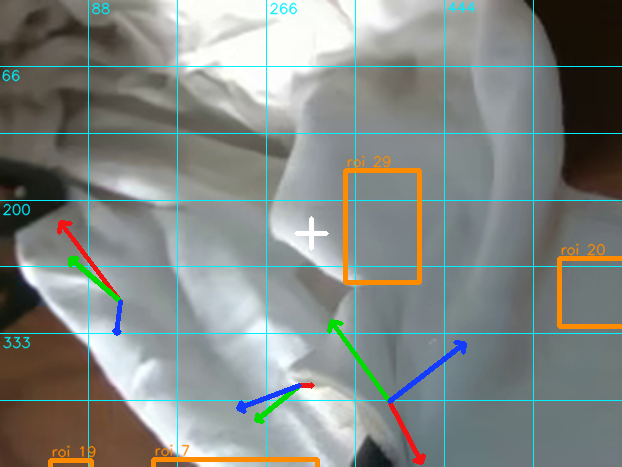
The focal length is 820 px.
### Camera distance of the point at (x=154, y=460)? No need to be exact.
~40 cm

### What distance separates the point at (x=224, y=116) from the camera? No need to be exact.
~38 cm

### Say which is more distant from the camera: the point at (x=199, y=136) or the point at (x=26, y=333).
the point at (x=26, y=333)

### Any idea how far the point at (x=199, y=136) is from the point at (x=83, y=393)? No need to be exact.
~14 cm

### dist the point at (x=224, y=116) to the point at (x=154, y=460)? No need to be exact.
~16 cm

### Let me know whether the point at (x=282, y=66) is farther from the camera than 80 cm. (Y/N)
N

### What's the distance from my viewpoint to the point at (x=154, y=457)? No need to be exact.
~40 cm

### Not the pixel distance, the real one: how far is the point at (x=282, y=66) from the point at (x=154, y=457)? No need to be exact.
~19 cm

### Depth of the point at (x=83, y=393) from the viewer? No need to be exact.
~42 cm

